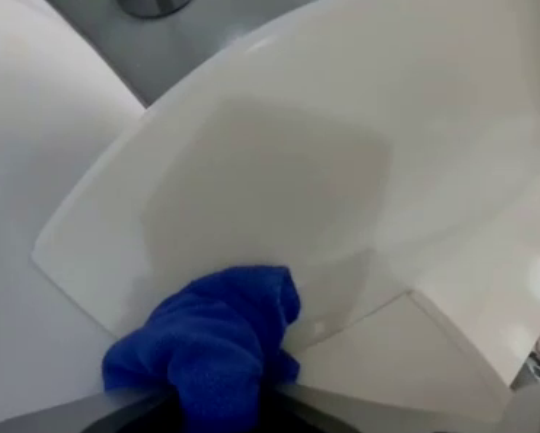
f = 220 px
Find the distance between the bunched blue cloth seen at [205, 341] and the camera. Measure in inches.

Looks like 2.9 in.

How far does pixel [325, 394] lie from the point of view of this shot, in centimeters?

6.6 cm from the camera.

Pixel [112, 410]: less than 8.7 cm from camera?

yes

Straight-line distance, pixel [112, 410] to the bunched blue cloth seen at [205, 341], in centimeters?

It comes to 4.3 cm.

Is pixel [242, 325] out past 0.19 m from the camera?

no

